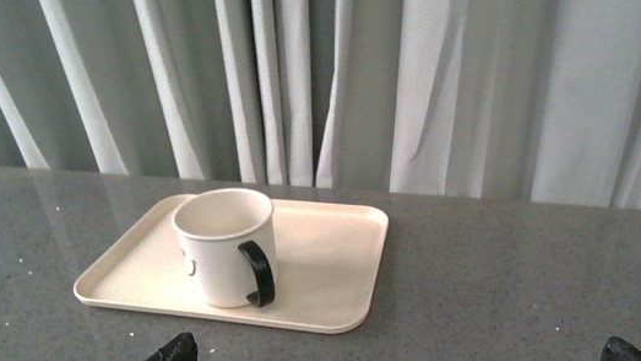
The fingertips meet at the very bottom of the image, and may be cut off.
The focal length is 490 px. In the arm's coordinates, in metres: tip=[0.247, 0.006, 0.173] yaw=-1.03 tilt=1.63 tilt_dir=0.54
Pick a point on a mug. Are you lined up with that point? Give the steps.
Mug: at (243, 262)
Spot straight below the gripper: below the picture
Gap right in the picture ≈ -0.117 m
Gap up in the picture ≈ 0.304 m
Picture right, in the arm's axes = (cos(yaw), sin(yaw)) = (cos(-1.03), sin(-1.03)) = (0.515, -0.857)
Picture up, in the arm's axes = (-sin(yaw), cos(yaw)) = (0.857, 0.515)
Move = gap right × picture right + gap up × picture up = -0.117 × (0.515, -0.857) + 0.304 × (0.857, 0.515) = (0.200, 0.257) m
New position = tip + move = (0.247, 0.006) + (0.200, 0.257) = (0.447, 0.263) m
Distance to move = √(0.200² + 0.257²) = 0.326 m
Lined up (within 0.02 m)? 0.326 ≥ 0.02, so no
